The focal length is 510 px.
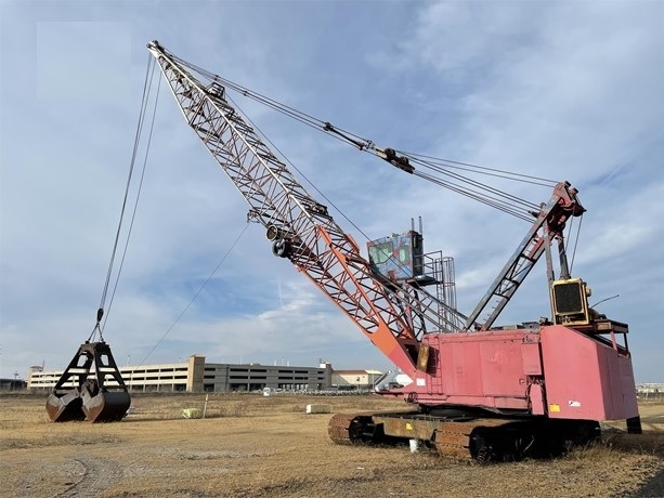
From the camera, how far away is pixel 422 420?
14091 mm

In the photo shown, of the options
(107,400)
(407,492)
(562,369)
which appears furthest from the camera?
(107,400)

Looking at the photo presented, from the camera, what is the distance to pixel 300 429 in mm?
21860

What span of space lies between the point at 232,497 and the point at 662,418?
1135 inches

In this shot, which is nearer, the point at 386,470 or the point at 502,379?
the point at 386,470

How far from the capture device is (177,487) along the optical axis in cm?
920

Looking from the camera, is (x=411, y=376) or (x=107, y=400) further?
(x=107, y=400)

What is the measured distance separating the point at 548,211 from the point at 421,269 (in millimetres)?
5868

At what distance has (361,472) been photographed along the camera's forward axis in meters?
10.7

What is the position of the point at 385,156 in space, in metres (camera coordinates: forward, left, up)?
(21.45, -2.22, 3.86)

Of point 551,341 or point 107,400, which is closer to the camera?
point 551,341

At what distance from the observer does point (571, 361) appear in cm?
1252

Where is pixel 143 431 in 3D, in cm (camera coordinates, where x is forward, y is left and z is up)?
(2018, 739, -716)

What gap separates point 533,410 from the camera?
42.6 feet

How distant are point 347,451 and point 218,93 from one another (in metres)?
19.2

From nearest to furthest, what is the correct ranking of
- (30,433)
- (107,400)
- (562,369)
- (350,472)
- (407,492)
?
(407,492)
(350,472)
(562,369)
(30,433)
(107,400)

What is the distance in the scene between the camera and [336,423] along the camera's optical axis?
15585 mm

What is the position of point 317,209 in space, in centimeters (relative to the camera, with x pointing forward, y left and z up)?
(2308, 63, 177)

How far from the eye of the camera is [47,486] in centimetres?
940

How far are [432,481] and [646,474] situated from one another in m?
4.98

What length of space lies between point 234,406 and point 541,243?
1264 inches

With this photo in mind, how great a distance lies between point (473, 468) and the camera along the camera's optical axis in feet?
37.8

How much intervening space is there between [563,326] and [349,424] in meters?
6.67
